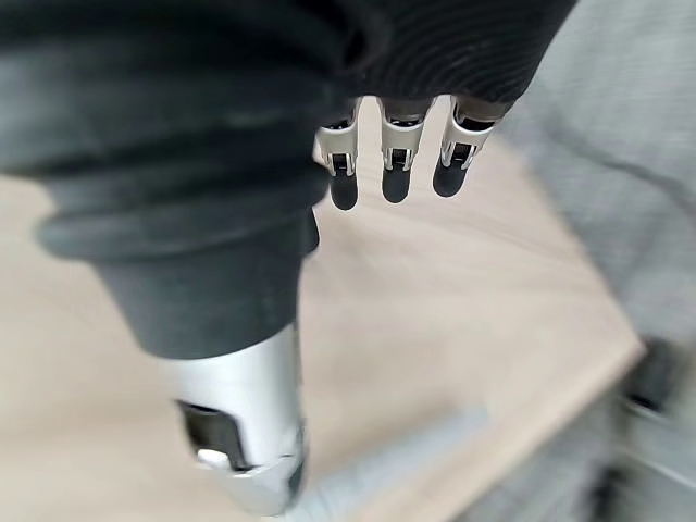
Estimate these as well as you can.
<question>I'd like the distance from the camera to the point at (512, 47).</question>
<answer>6.8 centimeters.</answer>
<question>What's the depth to the point at (362, 59)?</question>
<answer>6.4 centimeters.</answer>
<question>Is the point at (480, 92) in excess of 4 centimeters from the lens?</question>
<answer>Yes.</answer>
<question>ok so the point at (533, 114) and the point at (202, 154), which one is further away from the camera in this shot</question>
<answer>The point at (533, 114).</answer>
<question>The point at (604, 45) or the point at (392, 74): which one is farther away from the camera?</question>
<answer>The point at (604, 45).</answer>
<question>Calculate the distance from the point at (604, 45) to the point at (512, 47).</question>
<answer>80.6 centimeters.</answer>
